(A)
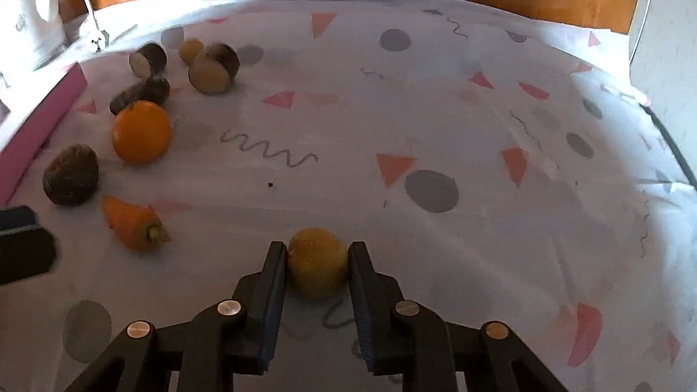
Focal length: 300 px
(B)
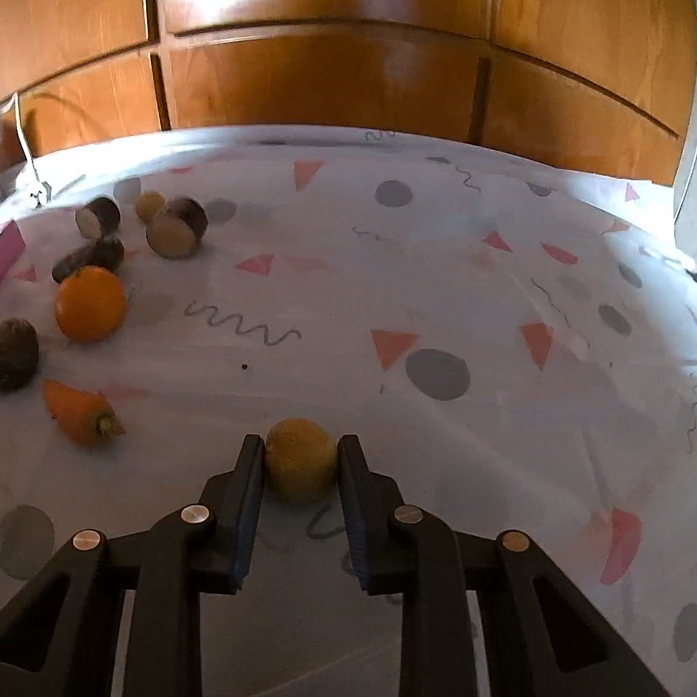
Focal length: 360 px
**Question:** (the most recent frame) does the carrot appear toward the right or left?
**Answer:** Left.

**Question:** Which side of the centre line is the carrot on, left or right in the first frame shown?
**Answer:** Left.

